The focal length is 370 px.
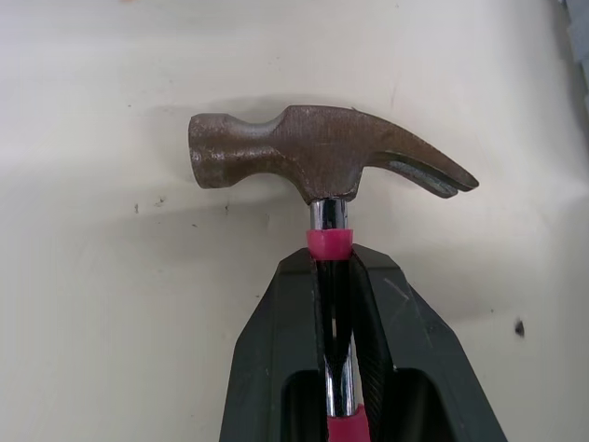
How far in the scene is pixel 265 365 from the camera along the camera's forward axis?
0.202 feet

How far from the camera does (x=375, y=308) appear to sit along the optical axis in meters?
0.07

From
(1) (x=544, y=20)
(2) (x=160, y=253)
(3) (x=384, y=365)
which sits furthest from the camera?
(1) (x=544, y=20)

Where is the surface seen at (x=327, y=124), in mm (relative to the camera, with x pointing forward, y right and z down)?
(94, 9, -25)

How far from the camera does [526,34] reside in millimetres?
124

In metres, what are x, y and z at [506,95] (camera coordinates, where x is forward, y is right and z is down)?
(0.120, 0.071, -0.042)

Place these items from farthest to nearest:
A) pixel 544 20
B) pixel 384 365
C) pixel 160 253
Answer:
pixel 544 20 → pixel 160 253 → pixel 384 365

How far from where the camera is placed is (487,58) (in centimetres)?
12.2

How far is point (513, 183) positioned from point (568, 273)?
0.03 meters

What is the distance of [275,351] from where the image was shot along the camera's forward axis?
0.06m

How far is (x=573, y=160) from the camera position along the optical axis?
11.7cm

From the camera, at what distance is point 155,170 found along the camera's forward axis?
0.359 feet

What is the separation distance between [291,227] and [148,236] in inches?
1.62

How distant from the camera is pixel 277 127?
9.5 cm

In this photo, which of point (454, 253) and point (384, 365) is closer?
point (384, 365)

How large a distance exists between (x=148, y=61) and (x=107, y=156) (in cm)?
3.3

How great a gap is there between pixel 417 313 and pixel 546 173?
8.1cm

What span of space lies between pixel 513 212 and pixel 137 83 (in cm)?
12.3

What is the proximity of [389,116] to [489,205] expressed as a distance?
1.65 inches

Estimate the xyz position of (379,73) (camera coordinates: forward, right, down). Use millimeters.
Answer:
(118, 28, -48)

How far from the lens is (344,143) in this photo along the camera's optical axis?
93mm
